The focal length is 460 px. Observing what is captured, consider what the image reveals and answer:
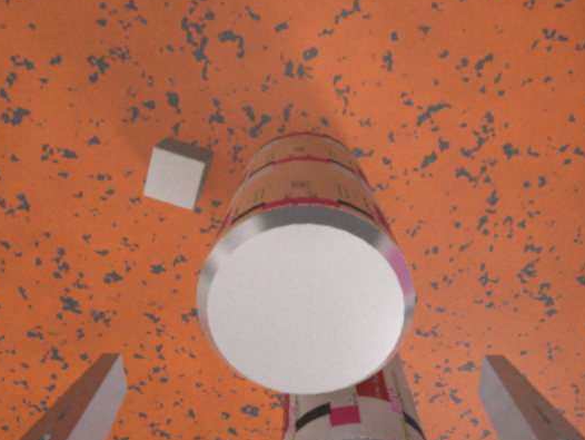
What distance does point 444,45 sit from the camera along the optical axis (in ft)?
0.724

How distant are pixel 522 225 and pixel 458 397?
0.398 ft

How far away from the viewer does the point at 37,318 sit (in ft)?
0.925

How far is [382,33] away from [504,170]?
97 millimetres

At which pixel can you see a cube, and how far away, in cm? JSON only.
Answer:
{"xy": [178, 173], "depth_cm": 22.0}

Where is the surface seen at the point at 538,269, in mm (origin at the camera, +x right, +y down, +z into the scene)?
(141, 28, 263)

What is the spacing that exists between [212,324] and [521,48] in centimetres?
19.5

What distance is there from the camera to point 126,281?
0.271m

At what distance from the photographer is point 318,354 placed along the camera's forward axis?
0.459 ft

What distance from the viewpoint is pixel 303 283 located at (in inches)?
5.16

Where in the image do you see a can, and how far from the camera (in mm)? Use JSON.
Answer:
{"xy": [305, 272], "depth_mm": 130}

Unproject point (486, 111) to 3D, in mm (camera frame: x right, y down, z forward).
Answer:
(98, -55, 232)

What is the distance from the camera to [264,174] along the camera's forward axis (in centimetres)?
16.9

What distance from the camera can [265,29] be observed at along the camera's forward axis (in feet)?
0.720

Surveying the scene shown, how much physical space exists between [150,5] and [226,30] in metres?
0.037

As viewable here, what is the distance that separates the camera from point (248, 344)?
0.456 feet
